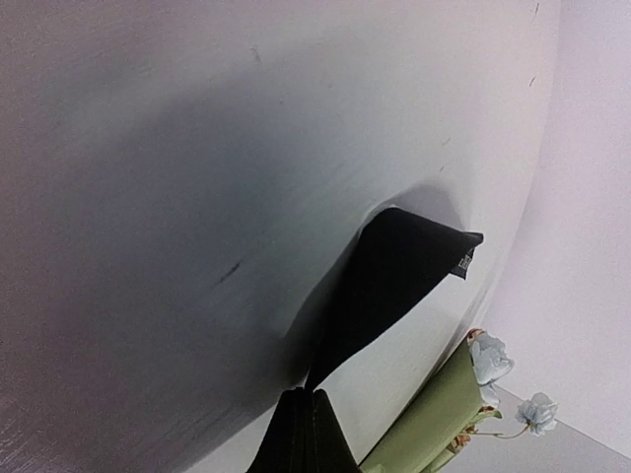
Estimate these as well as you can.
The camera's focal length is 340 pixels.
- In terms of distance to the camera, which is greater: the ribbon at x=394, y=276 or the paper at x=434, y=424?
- the paper
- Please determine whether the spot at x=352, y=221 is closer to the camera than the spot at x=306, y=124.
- no
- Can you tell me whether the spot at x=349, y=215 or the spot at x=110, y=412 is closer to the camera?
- the spot at x=110, y=412
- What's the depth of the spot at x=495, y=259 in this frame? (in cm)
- about 36.7 centimetres
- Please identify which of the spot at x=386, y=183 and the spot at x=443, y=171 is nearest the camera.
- the spot at x=386, y=183
